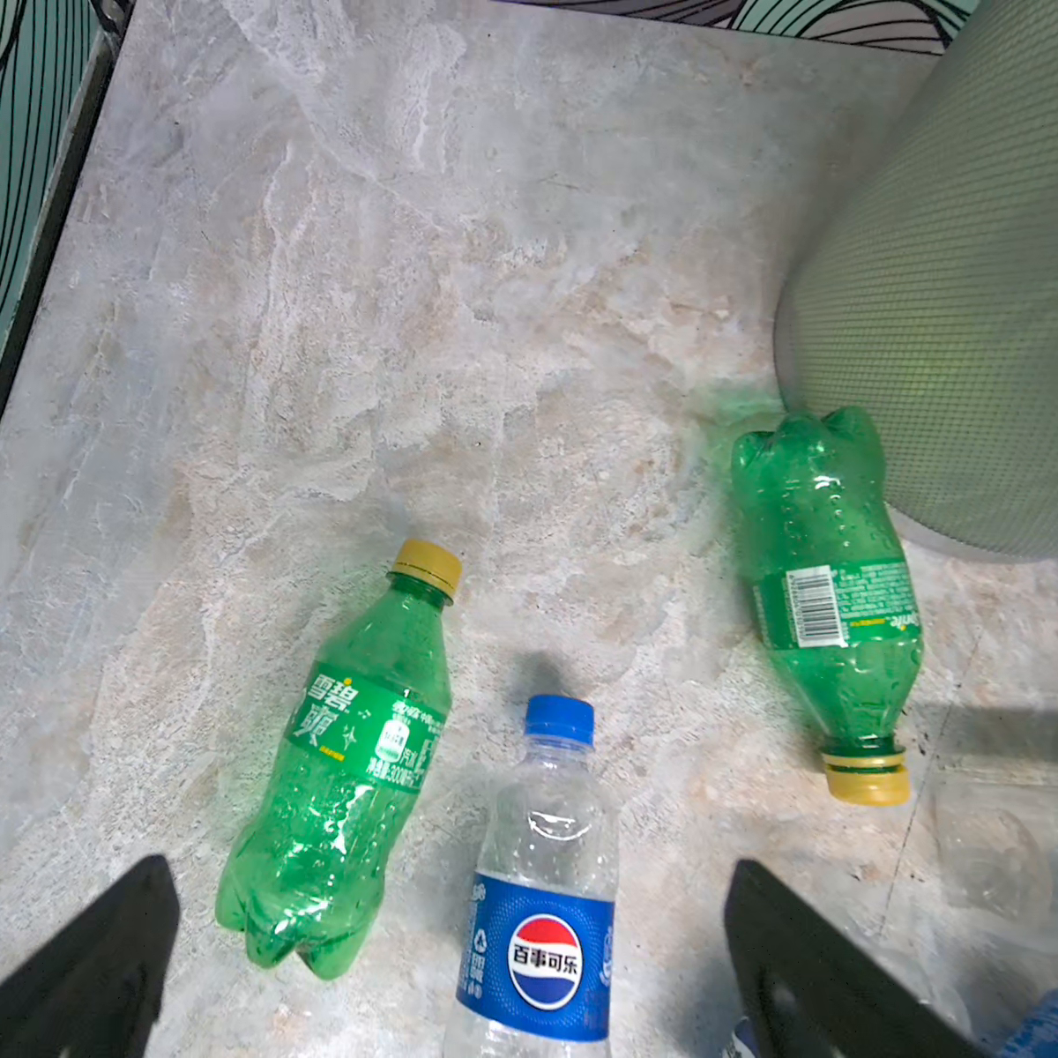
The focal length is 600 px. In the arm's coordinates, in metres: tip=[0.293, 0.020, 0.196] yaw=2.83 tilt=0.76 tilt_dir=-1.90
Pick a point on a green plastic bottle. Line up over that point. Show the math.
Green plastic bottle: at (300, 894)
Where the gripper would land: (439, 789)
Error right in the picture: about -0.052 m
Error up in the picture: about -0.029 m
Picture right, in the arm's axes = (cos(yaw), sin(yaw)) = (cos(2.83), sin(2.83)) = (-0.952, 0.307)
Picture up, in the arm's axes = (-sin(yaw), cos(yaw)) = (-0.307, -0.952)
Move = error right * picture right + error up * picture up = -0.052 * (-0.952, 0.307) + (-0.029) * (-0.307, -0.952) = (0.058, 0.012) m
Goal = tip + move = (0.293, 0.020) + (0.058, 0.012) = (0.351, 0.032) m
Distance to move = sqrt(0.058^2 + 0.012^2) = 0.059 m
Lined up already (within 0.02 m)? 0.059 >= 0.02, so no
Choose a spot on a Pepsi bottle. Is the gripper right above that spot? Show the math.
Pepsi bottle: at (535, 975)
Where the gripper would land: (439, 789)
Error right in the picture: about 0.033 m
Error up in the picture: about -0.054 m
Picture right, in the arm's axes = (cos(yaw), sin(yaw)) = (cos(2.83), sin(2.83)) = (-0.952, 0.307)
Picture up, in the arm's axes = (-sin(yaw), cos(yaw)) = (-0.307, -0.952)
Move = error right * picture right + error up * picture up = 0.033 * (-0.952, 0.307) + (-0.054) * (-0.307, -0.952) = (-0.015, 0.062) m
Goal = tip + move = (0.293, 0.020) + (-0.015, 0.062) = (0.278, 0.082) m
Distance to move = sqrt((-0.015)^2 + 0.062^2) = 0.064 m
Lined up (within 0.02 m)? 0.064 >= 0.02, so no
